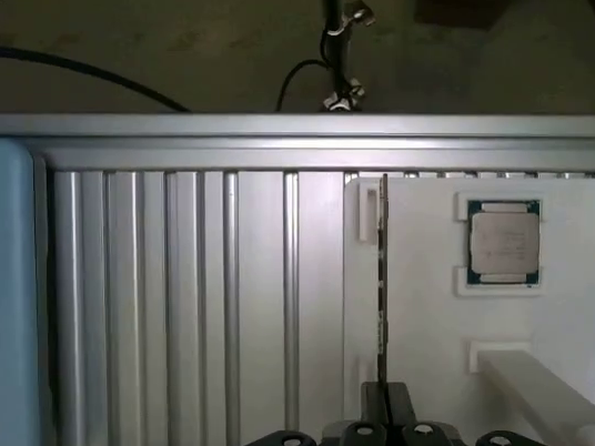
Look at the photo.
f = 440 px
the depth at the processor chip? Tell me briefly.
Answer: Maybe 26.9 centimetres.
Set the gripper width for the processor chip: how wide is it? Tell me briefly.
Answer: 4.3 centimetres or so.
